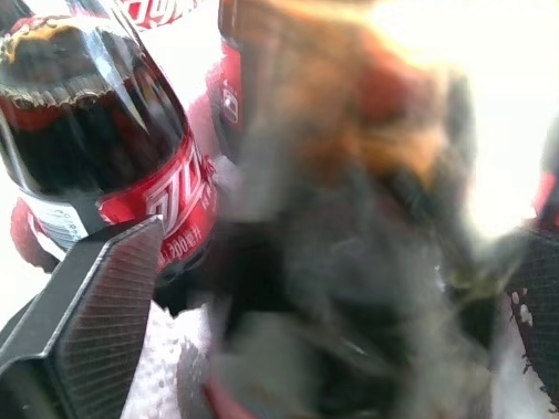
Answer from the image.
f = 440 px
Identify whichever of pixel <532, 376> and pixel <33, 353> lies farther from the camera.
Pixel <532, 376>
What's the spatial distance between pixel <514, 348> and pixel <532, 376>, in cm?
0.7 cm
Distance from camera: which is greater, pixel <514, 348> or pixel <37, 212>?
Pixel <37, 212>
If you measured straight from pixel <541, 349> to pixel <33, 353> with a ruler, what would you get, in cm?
8.5 cm
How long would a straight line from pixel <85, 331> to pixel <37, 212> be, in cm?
7.4 cm
